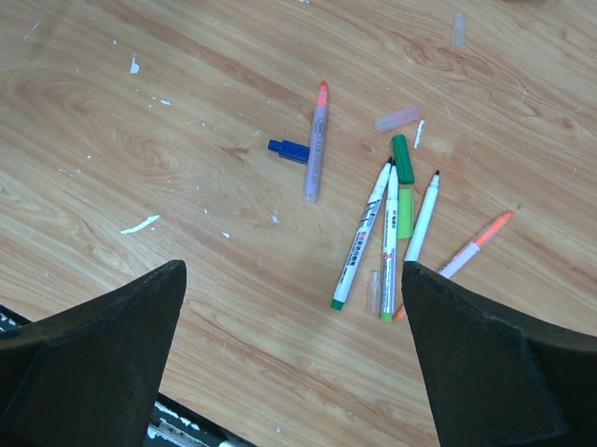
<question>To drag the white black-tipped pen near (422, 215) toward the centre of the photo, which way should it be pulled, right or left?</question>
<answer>Left</answer>
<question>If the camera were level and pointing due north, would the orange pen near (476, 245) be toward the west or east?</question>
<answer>East</answer>
